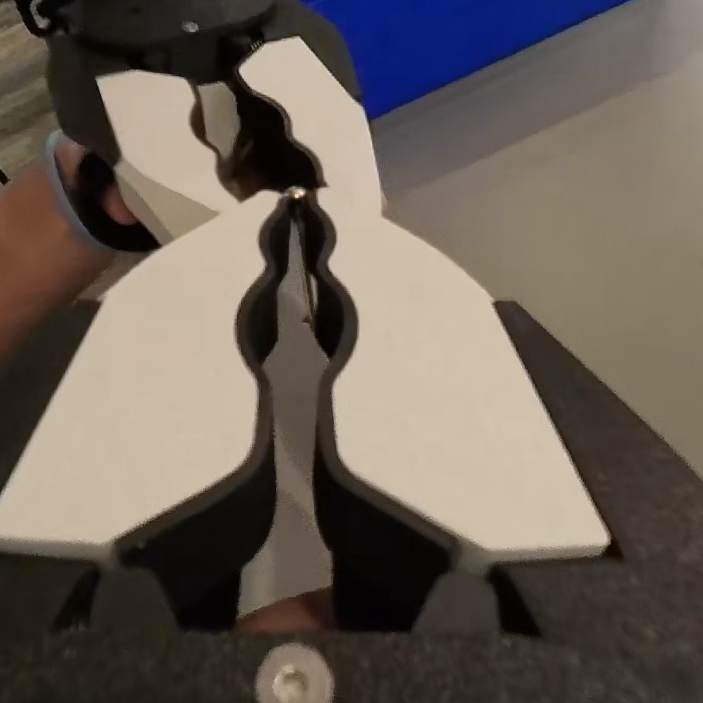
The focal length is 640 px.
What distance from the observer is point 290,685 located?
2.24 inches

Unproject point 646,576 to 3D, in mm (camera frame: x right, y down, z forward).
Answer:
(27, 20, 68)

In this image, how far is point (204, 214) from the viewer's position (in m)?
0.15

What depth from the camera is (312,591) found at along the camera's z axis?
26.4 cm

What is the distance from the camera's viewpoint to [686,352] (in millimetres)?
275

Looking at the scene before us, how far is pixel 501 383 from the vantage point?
3.36 inches

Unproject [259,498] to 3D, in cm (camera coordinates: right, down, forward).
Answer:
(-1.1, 1.5, 7.4)

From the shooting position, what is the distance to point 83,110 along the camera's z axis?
0.17 m

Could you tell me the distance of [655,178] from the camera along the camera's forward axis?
0.33 metres

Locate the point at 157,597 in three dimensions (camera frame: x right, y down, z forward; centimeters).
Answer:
(-1.8, 2.1, 6.1)

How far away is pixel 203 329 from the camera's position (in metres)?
0.09

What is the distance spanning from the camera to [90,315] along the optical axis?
0.09 meters
